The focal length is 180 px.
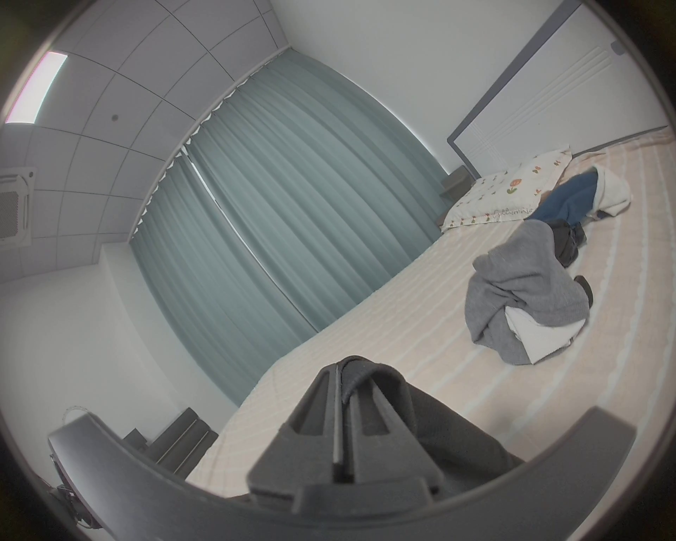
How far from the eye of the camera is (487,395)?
18.1 cm

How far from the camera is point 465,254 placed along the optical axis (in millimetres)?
595

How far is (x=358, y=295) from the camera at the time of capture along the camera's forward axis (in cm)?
145.5

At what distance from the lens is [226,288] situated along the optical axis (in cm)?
158.5

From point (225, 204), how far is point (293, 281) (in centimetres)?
97.4

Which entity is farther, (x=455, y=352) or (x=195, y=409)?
(x=195, y=409)

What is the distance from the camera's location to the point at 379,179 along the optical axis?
1.317 m

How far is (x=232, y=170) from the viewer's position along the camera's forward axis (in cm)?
142.0

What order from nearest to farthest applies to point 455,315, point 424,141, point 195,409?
point 455,315, point 424,141, point 195,409

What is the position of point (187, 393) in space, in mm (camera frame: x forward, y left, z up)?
(1428, 1676, -1373)

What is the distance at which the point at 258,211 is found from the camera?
1.449m

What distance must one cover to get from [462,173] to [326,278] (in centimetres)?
129.6

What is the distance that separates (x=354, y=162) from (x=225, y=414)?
298.4cm

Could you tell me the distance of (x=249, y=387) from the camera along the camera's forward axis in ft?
5.704

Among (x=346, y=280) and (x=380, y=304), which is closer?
(x=380, y=304)

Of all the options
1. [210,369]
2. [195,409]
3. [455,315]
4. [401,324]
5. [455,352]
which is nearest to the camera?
[455,352]

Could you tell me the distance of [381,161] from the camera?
129.8 centimetres

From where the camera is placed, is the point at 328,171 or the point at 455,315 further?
the point at 328,171

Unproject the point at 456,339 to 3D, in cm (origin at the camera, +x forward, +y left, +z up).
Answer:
(32.6, -24.9, -14.3)

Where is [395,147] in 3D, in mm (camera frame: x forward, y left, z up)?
(1269, -476, 1006)

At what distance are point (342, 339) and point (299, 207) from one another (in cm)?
107.0

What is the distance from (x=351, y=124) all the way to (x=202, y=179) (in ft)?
5.033

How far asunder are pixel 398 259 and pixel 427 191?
622 mm
